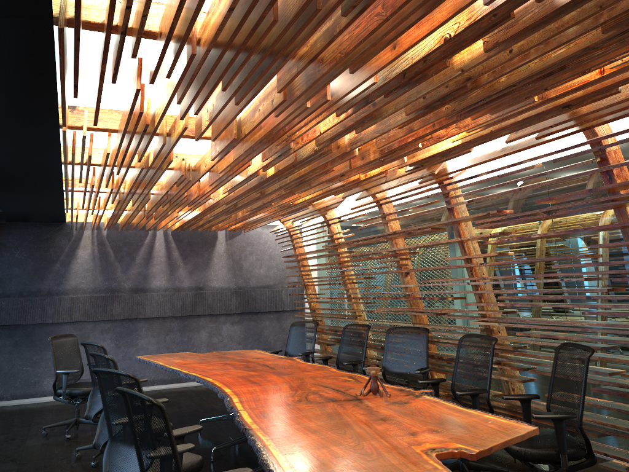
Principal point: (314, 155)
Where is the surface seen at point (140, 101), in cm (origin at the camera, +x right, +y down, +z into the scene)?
(-117, -36, 363)

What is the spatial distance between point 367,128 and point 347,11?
185 cm

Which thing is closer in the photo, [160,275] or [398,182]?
[398,182]

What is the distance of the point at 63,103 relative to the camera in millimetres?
3440

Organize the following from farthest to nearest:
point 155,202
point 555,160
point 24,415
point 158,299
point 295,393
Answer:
point 158,299, point 24,415, point 155,202, point 295,393, point 555,160

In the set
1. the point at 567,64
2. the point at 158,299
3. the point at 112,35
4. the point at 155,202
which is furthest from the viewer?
the point at 158,299

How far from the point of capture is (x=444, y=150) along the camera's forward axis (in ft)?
16.5

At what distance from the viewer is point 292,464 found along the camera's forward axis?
2.85 metres

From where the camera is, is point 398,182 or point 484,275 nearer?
point 484,275

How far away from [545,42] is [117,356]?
947 centimetres

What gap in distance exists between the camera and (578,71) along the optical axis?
127 inches

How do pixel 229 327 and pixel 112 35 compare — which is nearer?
pixel 112 35

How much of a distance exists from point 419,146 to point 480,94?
1278mm

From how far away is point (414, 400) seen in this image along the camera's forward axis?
170 inches

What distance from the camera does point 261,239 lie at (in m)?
11.5

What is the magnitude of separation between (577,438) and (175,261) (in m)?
8.12

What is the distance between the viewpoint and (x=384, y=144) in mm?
4718

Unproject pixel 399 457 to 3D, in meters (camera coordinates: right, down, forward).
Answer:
(0.46, 1.62, 2.89)

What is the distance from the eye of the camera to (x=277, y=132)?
13.9 feet

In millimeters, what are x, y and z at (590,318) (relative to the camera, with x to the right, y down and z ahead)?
(2817, 1661, 5496)

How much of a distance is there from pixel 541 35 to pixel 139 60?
2.29 meters

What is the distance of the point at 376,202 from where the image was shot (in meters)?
7.13

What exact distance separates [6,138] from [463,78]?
12.2 feet
